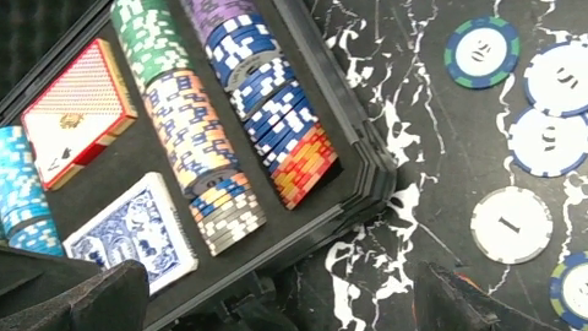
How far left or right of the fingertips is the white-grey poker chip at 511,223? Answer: Maybe 0.116 metres to the right.
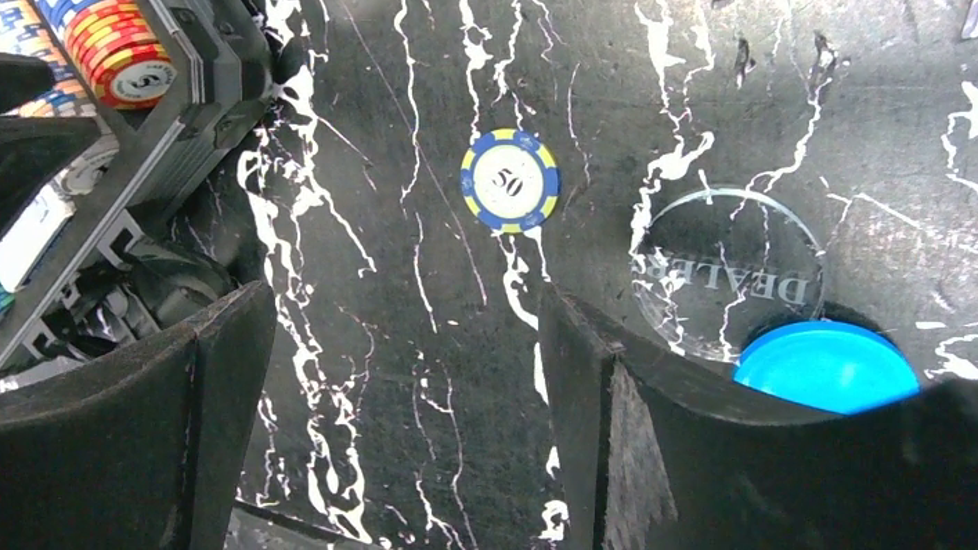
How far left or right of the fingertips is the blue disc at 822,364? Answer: Maybe 0.124 metres to the right.
